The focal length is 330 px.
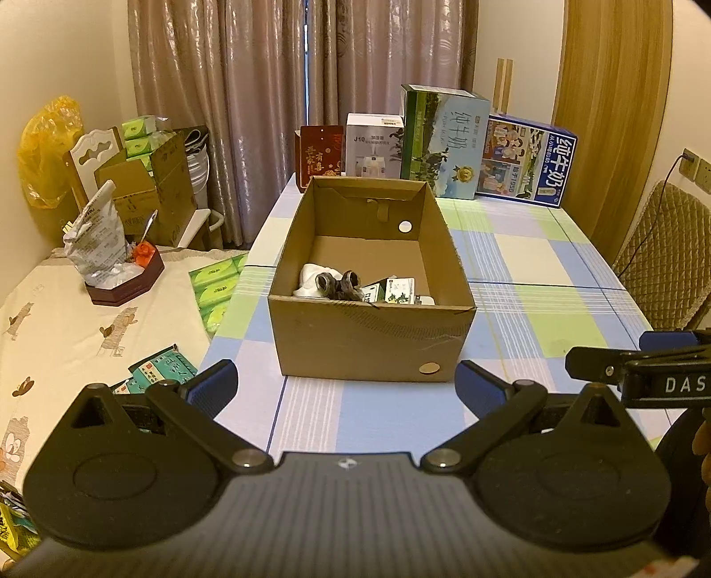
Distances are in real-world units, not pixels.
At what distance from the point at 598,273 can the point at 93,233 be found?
144.0 cm

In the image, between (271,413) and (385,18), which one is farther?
(385,18)

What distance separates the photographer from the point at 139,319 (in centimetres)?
83.4

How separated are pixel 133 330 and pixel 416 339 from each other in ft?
2.703

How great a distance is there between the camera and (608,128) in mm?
723

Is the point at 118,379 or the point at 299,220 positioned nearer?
the point at 299,220

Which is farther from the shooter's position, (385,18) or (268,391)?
(385,18)

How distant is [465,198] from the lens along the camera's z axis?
0.812 m

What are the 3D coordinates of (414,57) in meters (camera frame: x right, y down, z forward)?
(0.329, -1.102, 1.331)

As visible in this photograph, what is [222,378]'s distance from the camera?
12.1 centimetres

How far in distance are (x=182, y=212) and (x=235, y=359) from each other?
110.7 centimetres

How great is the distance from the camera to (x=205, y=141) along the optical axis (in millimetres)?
1474

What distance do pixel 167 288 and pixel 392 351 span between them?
0.849 m

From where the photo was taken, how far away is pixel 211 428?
7.0 centimetres

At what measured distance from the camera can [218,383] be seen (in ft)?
0.386

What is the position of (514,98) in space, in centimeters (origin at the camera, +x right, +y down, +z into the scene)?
(61.0, -66.9, 96.1)

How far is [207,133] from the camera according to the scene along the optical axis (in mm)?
1506

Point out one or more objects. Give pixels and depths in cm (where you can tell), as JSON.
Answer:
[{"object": "checked table", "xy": [533, 285], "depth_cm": 55.5}, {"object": "quilted chair", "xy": [666, 258]}, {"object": "red packet", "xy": [320, 154], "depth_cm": 75.7}, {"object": "open cardboard box", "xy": [369, 343], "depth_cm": 35.1}, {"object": "white cloth", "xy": [311, 278], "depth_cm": 47.5}, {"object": "white box", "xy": [373, 145], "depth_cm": 73.2}]
